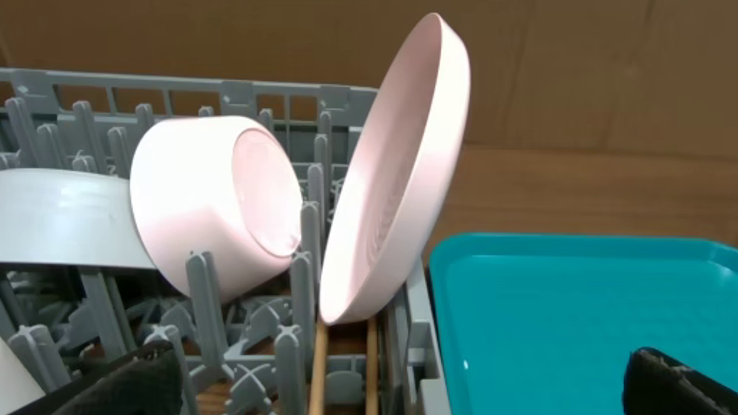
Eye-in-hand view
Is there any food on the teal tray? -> No, there is no food visible on the tray.
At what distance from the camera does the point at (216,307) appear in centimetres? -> around 26.1 centimeters
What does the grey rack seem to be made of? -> Plastic, by the look of it
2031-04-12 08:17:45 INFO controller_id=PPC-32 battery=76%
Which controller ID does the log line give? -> The log line gives the controller ID as PPC-32.
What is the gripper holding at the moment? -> Nothing that can be seen
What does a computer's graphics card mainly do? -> It mainly processes and produces the images shown on a screen.
